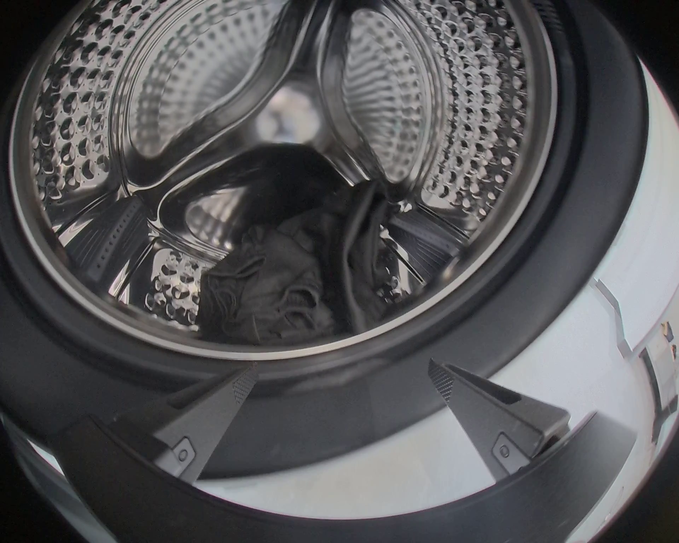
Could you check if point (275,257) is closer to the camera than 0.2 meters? Yes.
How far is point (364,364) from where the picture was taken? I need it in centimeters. 12.6 centimeters.
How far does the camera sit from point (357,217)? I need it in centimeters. 15.1 centimeters.
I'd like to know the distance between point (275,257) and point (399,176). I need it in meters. 0.271 meters.
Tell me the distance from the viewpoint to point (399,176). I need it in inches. 12.0 inches.
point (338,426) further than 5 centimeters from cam Yes.
